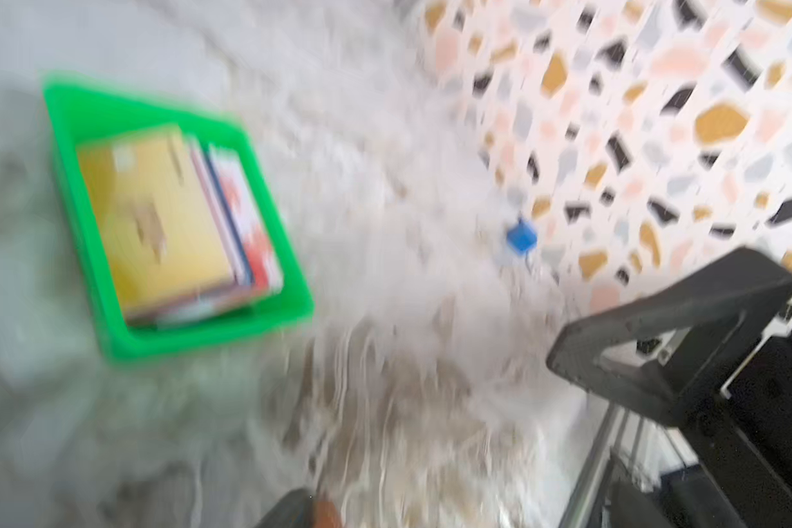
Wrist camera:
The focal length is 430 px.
**Question:** Which horizontal and vertical shift centers the end effector on the credit cards at (163, 217) (metres)?
**Answer:** Centering the claw on the credit cards at (163, 217) means moving it 0.149 meters to the left and 0.009 meters up.

**Question:** What left-right shift would put the TCP in line with the green tray at (184, 341) (metres)?
**Answer:** The left/right displacement of the green tray at (184, 341) relative to the tool tip is 0.129 meters to the left.

**Question:** How far is the credit cards at (163, 217) in front of your fingers, counting only the gripper's forward direction (metres)?
**Answer:** For the fingertips to be even with the credit cards at (163, 217), the arm must advance 0.142 meters.

